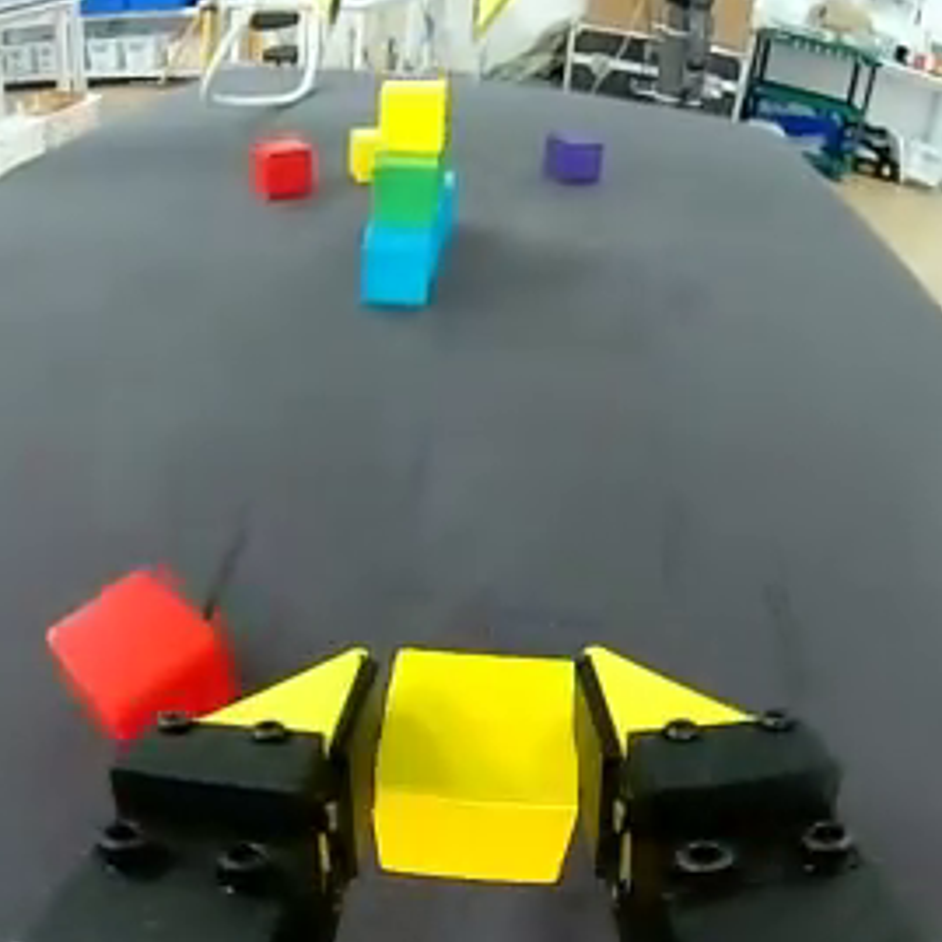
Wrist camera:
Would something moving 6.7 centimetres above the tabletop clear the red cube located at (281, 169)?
Yes.
